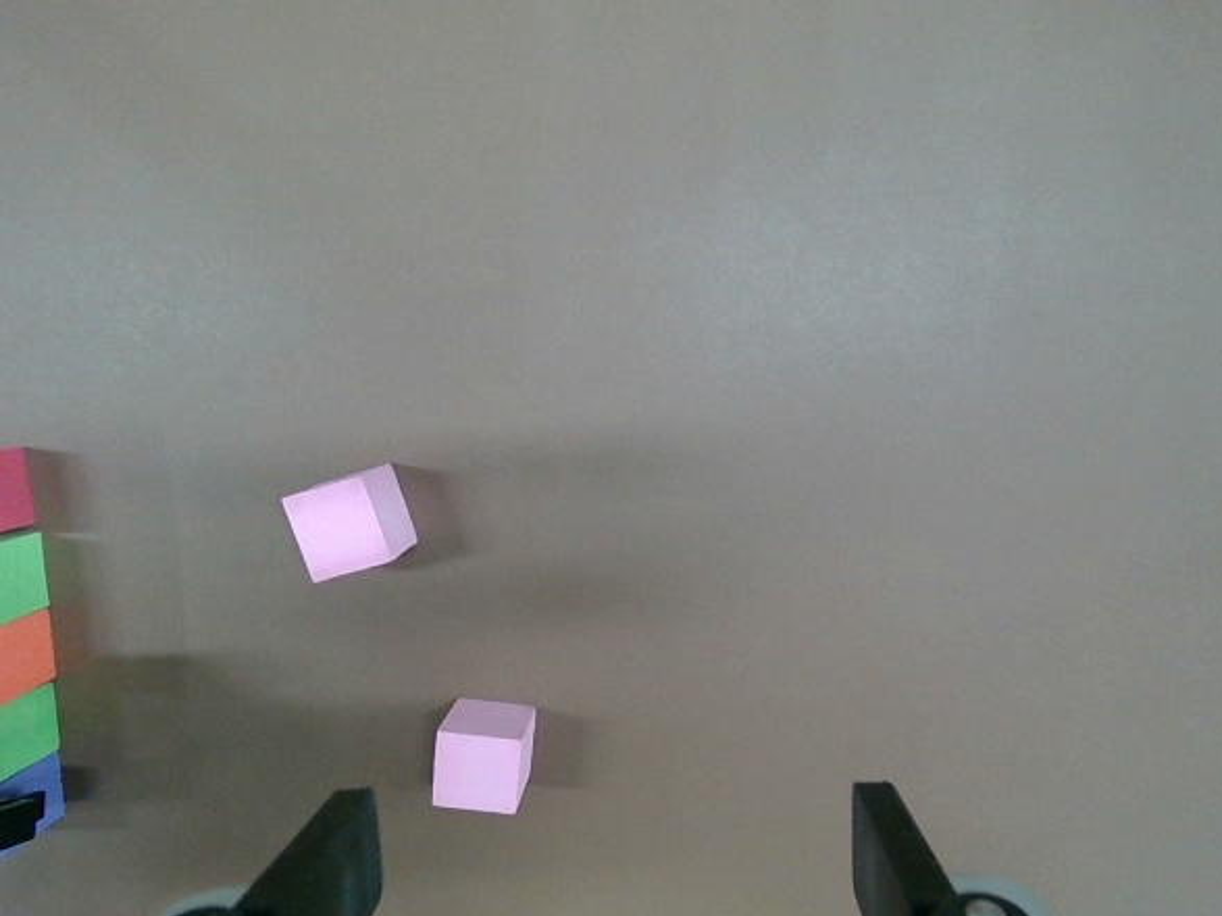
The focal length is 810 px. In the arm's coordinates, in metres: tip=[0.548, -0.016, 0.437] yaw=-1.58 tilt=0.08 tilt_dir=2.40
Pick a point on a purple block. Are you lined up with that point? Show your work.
Purple block: pixel (348, 521)
Spot straight below the gripper: (681, 479)
Offset right in the image ~ -0.225 m
Offset up in the image ~ -0.016 m
Image right, in the arm's axes = (cos(yaw), sin(yaw)) = (cos(-1.58), sin(-1.58)) = (-0.009, -1.000)
Image up, in the arm's axes = (-sin(yaw), cos(yaw)) = (1.000, -0.009)
Move = offset right * image right + offset up * image up = -0.225 * (-0.009, -1.000) + (-0.016) * (1.000, -0.009) = (-0.014, 0.225) m
Target = tip + move = (0.548, -0.016) + (-0.014, 0.225) = (0.534, 0.209) m
Distance to move = sqrt((-0.014)**2 + 0.225**2) = 0.225 m
Lined up (within 0.02 m)? 0.225 >= 0.02, so no
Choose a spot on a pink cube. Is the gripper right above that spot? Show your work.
Pink cube: pixel (484, 740)
Spot straight below the gripper: (681, 479)
Offset right in the image ~ -0.142 m
Offset up in the image ~ -0.179 m
Image right, in the arm's axes = (cos(yaw), sin(yaw)) = (cos(-1.58), sin(-1.58)) = (-0.009, -1.000)
Image up, in the arm's axes = (-sin(yaw), cos(yaw)) = (1.000, -0.009)
Move = offset right * image right + offset up * image up = -0.142 * (-0.009, -1.000) + (-0.179) * (1.000, -0.009) = (-0.178, 0.144) m
Target = tip + move = (0.548, -0.016) + (-0.178, 0.144) = (0.370, 0.128) m
Distance to move = sqrt((-0.178)**2 + 0.144**2) = 0.229 m
Lined up (within 0.02 m)? 0.229 >= 0.02, so no
